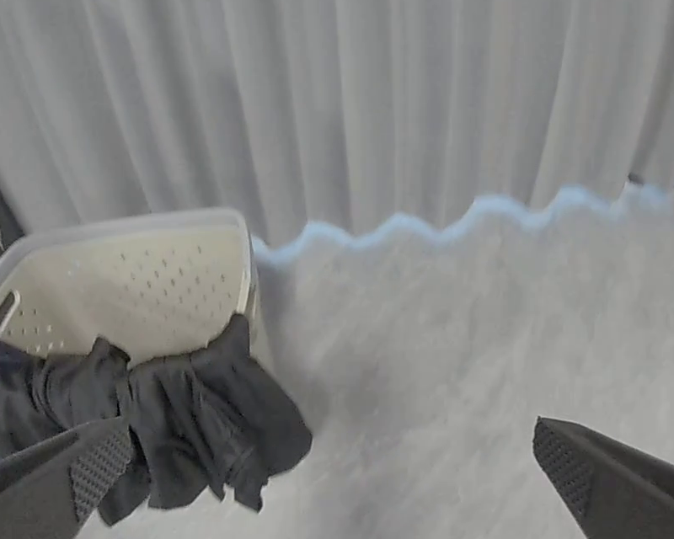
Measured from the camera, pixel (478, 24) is 0.70 meters away.
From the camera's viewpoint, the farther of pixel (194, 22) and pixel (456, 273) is pixel (456, 273).
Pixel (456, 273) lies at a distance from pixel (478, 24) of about 0.52 meters.
